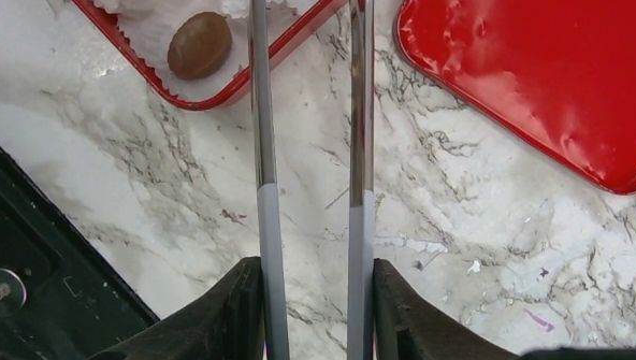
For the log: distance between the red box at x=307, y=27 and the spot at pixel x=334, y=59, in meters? Roughly 0.041 meters.
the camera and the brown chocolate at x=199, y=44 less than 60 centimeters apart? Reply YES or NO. YES.
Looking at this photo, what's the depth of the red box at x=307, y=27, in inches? Roughly 8.8 inches.
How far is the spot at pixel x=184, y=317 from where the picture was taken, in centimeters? Roughly 9.5 centimeters.
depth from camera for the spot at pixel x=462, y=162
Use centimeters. Roughly 27.6 centimeters.
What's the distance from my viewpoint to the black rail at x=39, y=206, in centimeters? Roughly 26.9 centimeters.
